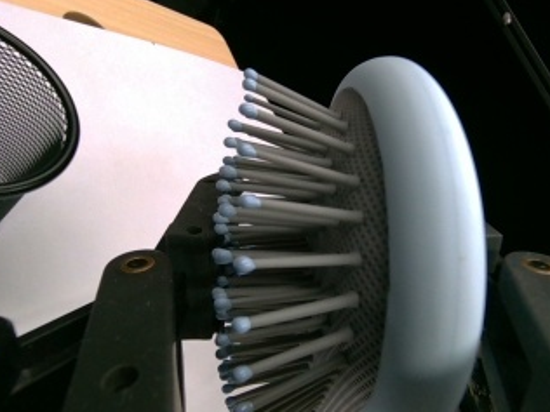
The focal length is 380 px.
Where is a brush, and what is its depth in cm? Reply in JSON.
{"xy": [348, 294], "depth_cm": 7.8}
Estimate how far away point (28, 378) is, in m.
0.062
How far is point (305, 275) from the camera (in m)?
0.087
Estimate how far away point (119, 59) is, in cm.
36.0
